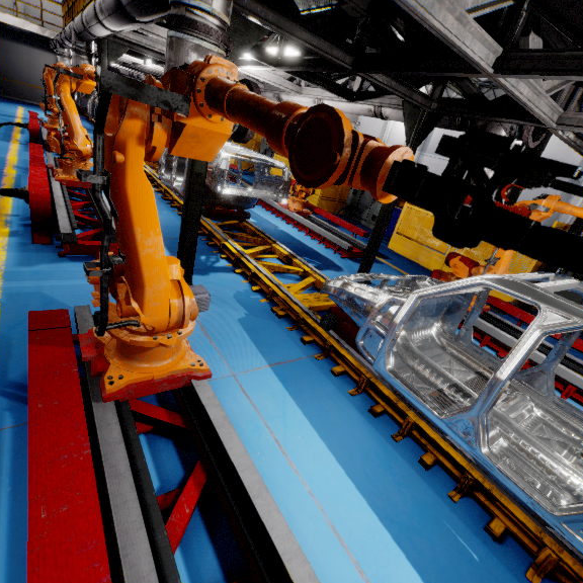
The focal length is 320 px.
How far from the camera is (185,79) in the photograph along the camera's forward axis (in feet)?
5.15

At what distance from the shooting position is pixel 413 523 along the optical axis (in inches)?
97.6

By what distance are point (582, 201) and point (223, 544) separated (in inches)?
997

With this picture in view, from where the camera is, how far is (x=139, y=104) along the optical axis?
1.59 meters

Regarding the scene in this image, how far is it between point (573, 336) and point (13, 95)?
3013 cm

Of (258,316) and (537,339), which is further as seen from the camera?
(258,316)

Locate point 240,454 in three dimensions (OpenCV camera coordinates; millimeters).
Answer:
(-345, 1112, 2215)

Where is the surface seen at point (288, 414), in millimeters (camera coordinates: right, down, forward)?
(-21, 1196, 3158)

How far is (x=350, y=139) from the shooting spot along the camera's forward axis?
0.92 m

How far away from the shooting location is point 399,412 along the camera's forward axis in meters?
3.45

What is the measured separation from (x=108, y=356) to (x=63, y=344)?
1.05ft

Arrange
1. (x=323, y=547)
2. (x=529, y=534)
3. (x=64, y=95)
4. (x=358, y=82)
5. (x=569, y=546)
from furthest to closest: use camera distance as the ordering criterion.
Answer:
(x=358, y=82) → (x=64, y=95) → (x=529, y=534) → (x=569, y=546) → (x=323, y=547)

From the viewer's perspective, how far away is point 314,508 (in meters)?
2.40

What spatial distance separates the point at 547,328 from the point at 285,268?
14.5 ft

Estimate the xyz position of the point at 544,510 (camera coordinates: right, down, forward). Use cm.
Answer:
(173, 150, 218)

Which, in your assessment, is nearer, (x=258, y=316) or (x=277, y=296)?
(x=258, y=316)

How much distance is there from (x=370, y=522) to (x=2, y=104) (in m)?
24.8

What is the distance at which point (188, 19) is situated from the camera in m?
2.60

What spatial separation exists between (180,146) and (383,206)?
5316 mm

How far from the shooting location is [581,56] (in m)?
2.55

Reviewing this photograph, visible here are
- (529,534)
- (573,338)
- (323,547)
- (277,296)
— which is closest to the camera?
(323,547)

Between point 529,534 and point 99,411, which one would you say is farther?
point 529,534

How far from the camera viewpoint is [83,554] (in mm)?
1382
